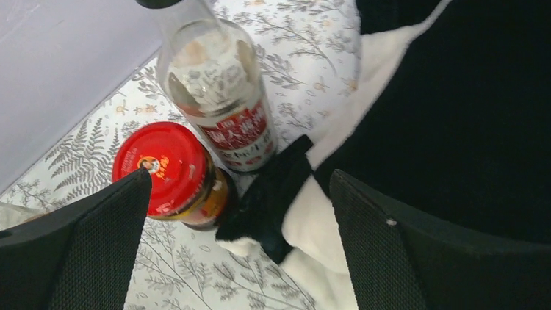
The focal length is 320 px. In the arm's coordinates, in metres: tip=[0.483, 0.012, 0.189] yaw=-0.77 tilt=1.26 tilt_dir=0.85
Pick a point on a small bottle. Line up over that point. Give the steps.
Small bottle: at (209, 76)
Spot straight below the gripper: (268, 215)
Gap right in the image ≈ -0.020 m
Gap up in the image ≈ 0.060 m
Image right, in the arm's axes = (cos(yaw), sin(yaw)) = (cos(-0.77), sin(-0.77)) = (0.718, -0.696)
Image up, in the arm's axes = (-sin(yaw), cos(yaw)) = (0.696, 0.718)
Move = gap right × image right + gap up × image up = -0.020 × (0.718, -0.696) + 0.060 × (0.696, 0.718) = (0.027, 0.057) m
Goal = tip + move = (0.483, 0.012) + (0.027, 0.057) = (0.510, 0.069) m
Distance to move = √(0.027² + 0.057²) = 0.063 m
Lined up before moving (within 0.02 m)? 0.063 ≥ 0.02, so no
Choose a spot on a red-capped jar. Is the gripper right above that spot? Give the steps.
Red-capped jar: at (193, 197)
Spot straight below the gripper: (268, 215)
Gap right in the image ≈ -0.042 m
Gap up in the image ≈ 0.001 m
Image right, in the arm's axes = (cos(yaw), sin(yaw)) = (cos(-0.77), sin(-0.77)) = (0.718, -0.696)
Image up, in the arm's axes = (-sin(yaw), cos(yaw)) = (0.696, 0.718)
Move = gap right × image right + gap up × image up = -0.042 × (0.718, -0.696) + 0.001 × (0.696, 0.718) = (-0.029, 0.030) m
Goal = tip + move = (0.483, 0.012) + (-0.029, 0.030) = (0.454, 0.042) m
Distance to move = √((-0.029)² + 0.030²) = 0.042 m
Lined up (within 0.02 m)? 0.042 ≥ 0.02, so no
